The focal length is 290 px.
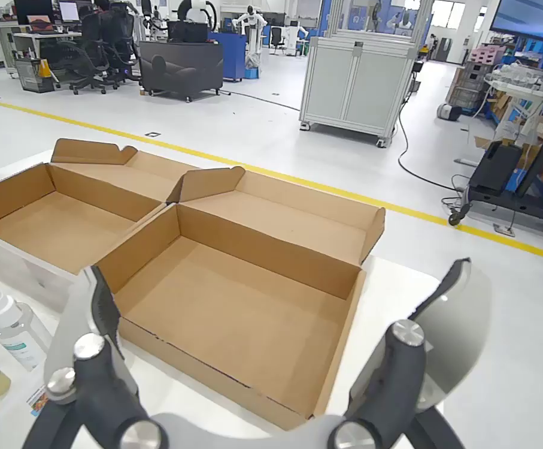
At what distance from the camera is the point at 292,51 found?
18.324ft

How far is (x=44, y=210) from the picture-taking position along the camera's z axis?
1.773 feet

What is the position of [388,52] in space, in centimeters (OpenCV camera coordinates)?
(92.5, -136.9, 231.9)

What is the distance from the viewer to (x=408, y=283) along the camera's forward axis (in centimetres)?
47.0

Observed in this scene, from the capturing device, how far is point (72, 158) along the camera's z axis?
2.010 ft

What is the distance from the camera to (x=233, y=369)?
328 mm

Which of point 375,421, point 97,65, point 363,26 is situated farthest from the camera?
point 97,65

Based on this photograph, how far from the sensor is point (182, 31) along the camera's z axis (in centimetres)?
302.0

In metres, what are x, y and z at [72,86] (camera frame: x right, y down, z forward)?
(-2.532, -1.758, 3.547)

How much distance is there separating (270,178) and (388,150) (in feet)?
7.84

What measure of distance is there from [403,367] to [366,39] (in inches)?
114.53

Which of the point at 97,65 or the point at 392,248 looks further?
the point at 97,65

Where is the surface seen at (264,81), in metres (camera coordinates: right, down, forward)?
(-0.122, -2.281, 4.643)

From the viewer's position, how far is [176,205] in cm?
48.5

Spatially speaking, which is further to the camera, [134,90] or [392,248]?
[134,90]

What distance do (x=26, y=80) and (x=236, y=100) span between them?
105.72 inches

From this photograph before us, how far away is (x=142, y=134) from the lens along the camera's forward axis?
253.0 centimetres

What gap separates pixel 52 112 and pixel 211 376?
3604 mm

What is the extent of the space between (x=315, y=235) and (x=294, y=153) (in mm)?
2080

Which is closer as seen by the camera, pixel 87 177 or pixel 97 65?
pixel 87 177

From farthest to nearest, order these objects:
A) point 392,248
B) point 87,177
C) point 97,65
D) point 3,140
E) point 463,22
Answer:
point 463,22 → point 97,65 → point 3,140 → point 392,248 → point 87,177

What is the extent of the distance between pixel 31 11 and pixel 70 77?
1024 mm

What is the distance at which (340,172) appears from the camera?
7.382ft
